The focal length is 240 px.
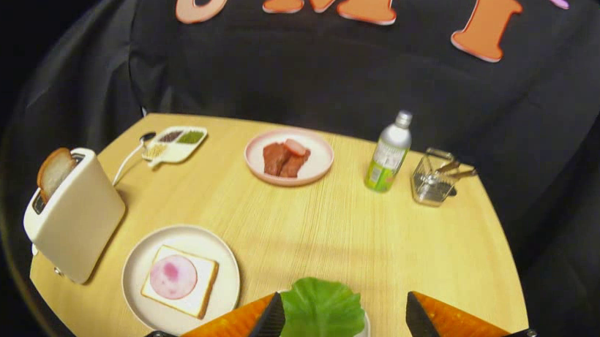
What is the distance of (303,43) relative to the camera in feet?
2.00

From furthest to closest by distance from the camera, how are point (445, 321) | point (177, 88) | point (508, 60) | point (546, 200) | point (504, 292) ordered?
point (177, 88)
point (546, 200)
point (508, 60)
point (504, 292)
point (445, 321)

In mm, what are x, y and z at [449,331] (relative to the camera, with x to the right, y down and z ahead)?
(63, 82, 66)

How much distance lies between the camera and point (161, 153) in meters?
0.55

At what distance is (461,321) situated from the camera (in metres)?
0.07

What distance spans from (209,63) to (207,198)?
0.63m

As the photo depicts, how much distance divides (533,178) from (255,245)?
2.806ft

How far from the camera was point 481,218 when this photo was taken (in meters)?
0.44

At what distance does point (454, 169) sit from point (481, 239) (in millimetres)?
190

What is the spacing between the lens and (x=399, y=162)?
0.43 metres

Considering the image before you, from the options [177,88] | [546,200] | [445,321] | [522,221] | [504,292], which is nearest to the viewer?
[445,321]

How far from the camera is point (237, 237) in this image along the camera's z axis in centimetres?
37.5

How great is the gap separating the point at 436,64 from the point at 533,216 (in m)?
0.71

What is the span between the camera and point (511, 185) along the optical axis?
0.57 metres

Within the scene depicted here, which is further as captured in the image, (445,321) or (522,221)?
(522,221)

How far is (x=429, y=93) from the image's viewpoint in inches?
22.66

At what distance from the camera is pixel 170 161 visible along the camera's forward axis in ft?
1.78

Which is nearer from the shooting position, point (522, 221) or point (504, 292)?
point (504, 292)

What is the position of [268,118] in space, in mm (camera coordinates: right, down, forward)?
(-114, -201, 829)

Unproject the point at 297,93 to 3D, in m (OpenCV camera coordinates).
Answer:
(-0.017, -0.274, 0.730)

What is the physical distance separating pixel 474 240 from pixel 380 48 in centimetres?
59.3

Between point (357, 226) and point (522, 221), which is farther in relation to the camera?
point (522, 221)

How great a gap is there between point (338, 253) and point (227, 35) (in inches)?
31.56
